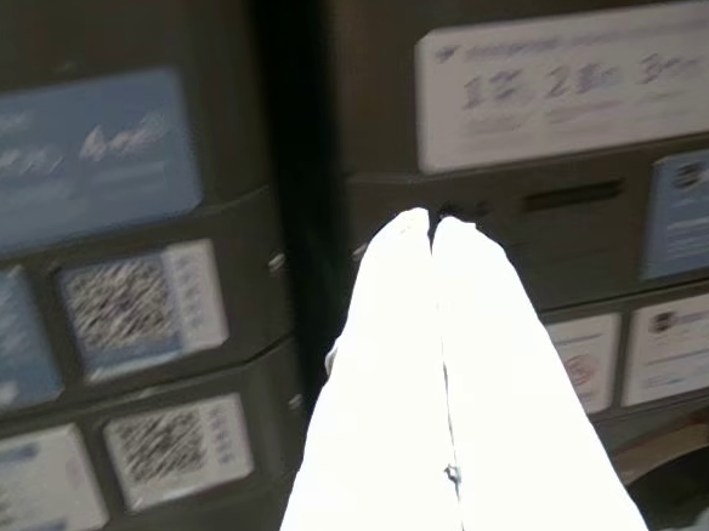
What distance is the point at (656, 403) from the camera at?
71.4 cm.
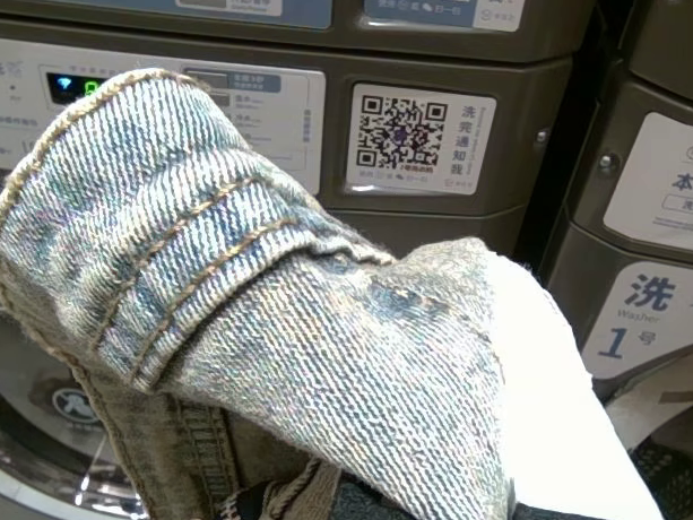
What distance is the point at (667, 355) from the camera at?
64.0 cm.
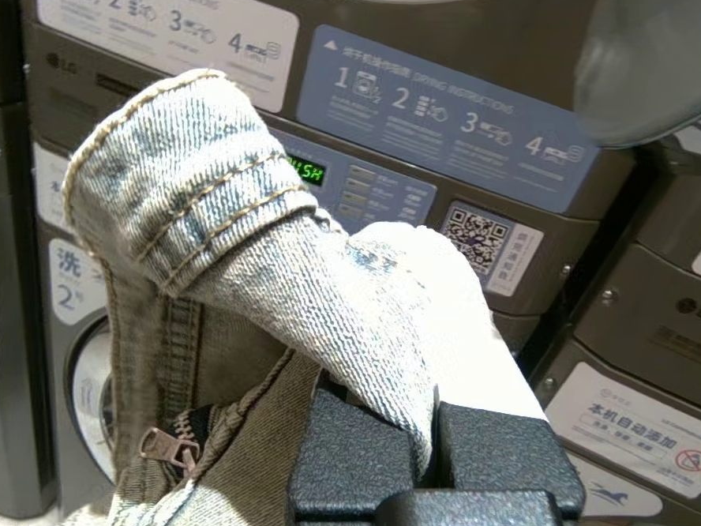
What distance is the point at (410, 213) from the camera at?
54.2 cm.
